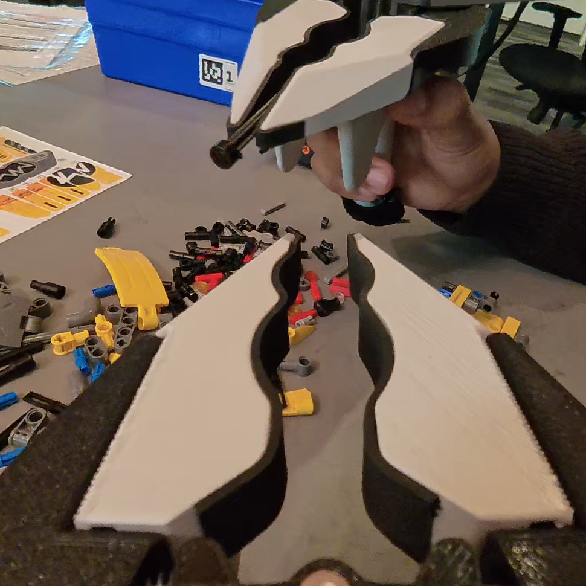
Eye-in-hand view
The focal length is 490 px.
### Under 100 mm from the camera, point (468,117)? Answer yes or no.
no

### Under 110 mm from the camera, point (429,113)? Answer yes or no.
no

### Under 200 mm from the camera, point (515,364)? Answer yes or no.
yes

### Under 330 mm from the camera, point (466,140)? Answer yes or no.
yes

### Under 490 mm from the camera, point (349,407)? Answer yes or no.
yes

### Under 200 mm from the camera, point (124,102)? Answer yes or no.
no

